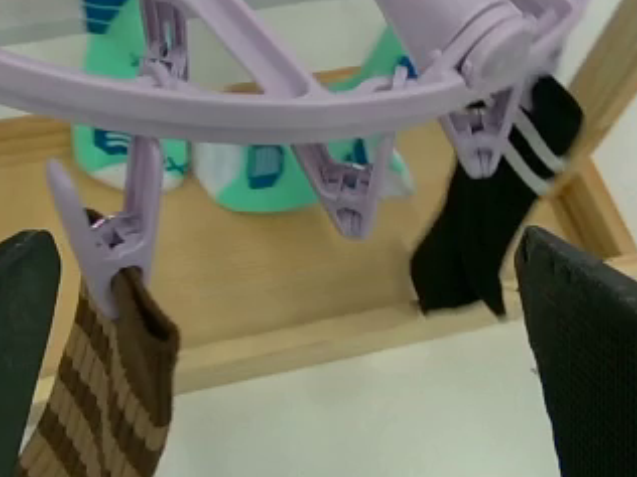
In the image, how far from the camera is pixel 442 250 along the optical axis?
19.46 inches

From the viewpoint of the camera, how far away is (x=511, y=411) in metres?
0.616

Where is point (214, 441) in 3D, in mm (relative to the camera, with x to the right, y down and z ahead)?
(-75, 145, 581)

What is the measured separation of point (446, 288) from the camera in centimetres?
51.5

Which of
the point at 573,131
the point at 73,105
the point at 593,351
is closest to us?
the point at 593,351

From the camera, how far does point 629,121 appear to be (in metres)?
0.757

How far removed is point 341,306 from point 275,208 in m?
0.097

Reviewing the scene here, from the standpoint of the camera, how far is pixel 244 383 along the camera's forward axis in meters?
0.602

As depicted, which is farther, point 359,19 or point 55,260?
point 359,19

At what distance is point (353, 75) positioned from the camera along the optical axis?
0.685m

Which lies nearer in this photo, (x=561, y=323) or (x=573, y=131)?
(x=561, y=323)

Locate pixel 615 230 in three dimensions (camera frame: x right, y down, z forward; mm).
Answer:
(235, -8, 638)

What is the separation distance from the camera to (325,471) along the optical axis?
0.581 meters

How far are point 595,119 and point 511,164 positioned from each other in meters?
0.265

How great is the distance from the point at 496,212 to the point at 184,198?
32.6cm

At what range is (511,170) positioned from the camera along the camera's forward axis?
36.8cm

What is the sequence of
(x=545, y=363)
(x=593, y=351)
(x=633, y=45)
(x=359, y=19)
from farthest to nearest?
(x=359, y=19) > (x=633, y=45) > (x=545, y=363) > (x=593, y=351)

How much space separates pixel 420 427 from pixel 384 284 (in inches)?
4.45

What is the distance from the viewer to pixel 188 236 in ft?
2.114

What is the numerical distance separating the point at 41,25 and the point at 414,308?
45.2 centimetres

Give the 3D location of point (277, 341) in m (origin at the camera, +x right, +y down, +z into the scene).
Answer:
(-0.030, 0.071, 0.566)

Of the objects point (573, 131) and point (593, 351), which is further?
point (573, 131)
